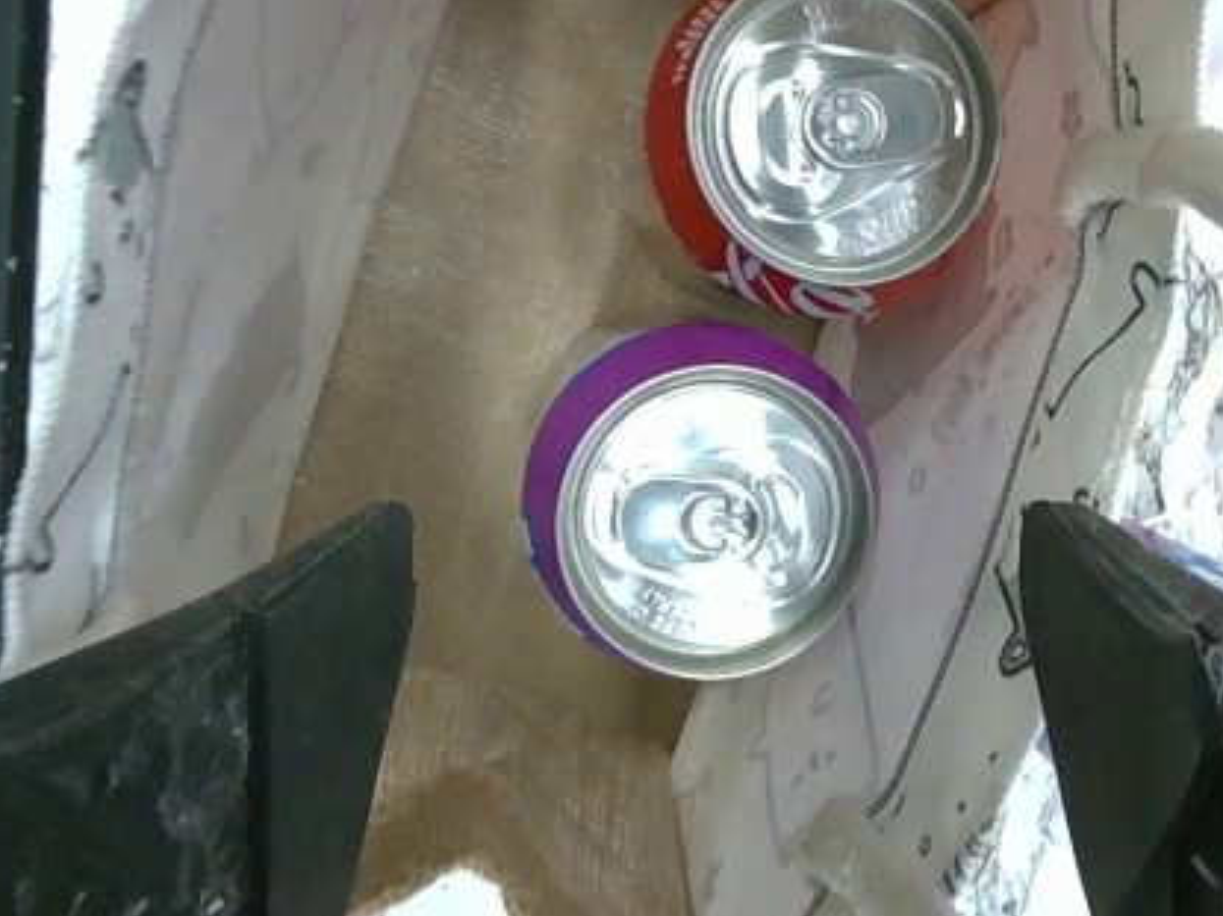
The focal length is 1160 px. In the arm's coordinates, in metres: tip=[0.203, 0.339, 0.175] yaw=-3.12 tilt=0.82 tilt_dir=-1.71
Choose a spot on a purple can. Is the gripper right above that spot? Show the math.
Purple can: at (696, 469)
Spot straight below the gripper: (679, 470)
Offset right in the picture: about 0.003 m
Offset up in the picture: about 0.000 m
Picture right, in the arm's axes = (cos(yaw), sin(yaw)) = (cos(-3.12), sin(-3.12)) = (-1.000, -0.022)
Picture up, in the arm's axes = (-sin(yaw), cos(yaw)) = (0.022, -1.000)
Move = offset right * picture right + offset up * picture up = 0.003 * (-1.000, -0.022) + 0.000 * (0.022, -1.000) = (-0.003, 0.000) m
Goal = tip + move = (0.203, 0.339) + (-0.003, 0.000) = (0.200, 0.339) m
Length of the move = sqrt((-0.003)^2 + 0.000^2) = 0.003 m
Lined up (within 0.02 m)? 0.003 < 0.02, so yes
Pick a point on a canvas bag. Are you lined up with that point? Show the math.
Canvas bag: at (349, 198)
Spot straight below the gripper: (679, 470)
Offset right in the picture: about -0.066 m
Offset up in the picture: about 0.051 m
Picture right, in the arm's axes = (cos(yaw), sin(yaw)) = (cos(-3.12), sin(-3.12)) = (-1.000, -0.022)
Picture up, in the arm's axes = (-sin(yaw), cos(yaw)) = (0.022, -1.000)
Move = offset right * picture right + offset up * picture up = -0.066 * (-1.000, -0.022) + 0.051 * (0.022, -1.000) = (0.067, -0.050) m
Goal = tip + move = (0.203, 0.339) + (0.067, -0.050) = (0.270, 0.289) m
Length of the move = sqrt(0.067^2 + (-0.050)^2) = 0.084 m
Lined up (within 0.02 m)? 0.084 >= 0.02, so no
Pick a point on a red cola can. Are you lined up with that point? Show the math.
Red cola can: at (820, 92)
Spot straight below the gripper: (679, 470)
Offset right in the picture: about 0.023 m
Offset up in the picture: about 0.063 m
Picture right, in the arm's axes = (cos(yaw), sin(yaw)) = (cos(-3.12), sin(-3.12)) = (-1.000, -0.022)
Picture up, in the arm's axes = (-sin(yaw), cos(yaw)) = (0.022, -1.000)
Move = offset right * picture right + offset up * picture up = 0.023 * (-1.000, -0.022) + 0.063 * (0.022, -1.000) = (-0.022, -0.064) m
Goal = tip + move = (0.203, 0.339) + (-0.022, -0.064) = (0.181, 0.275) m
Length of the move = sqrt((-0.022)^2 + (-0.064)^2) = 0.068 m
Lined up (within 0.02 m)? 0.068 >= 0.02, so no
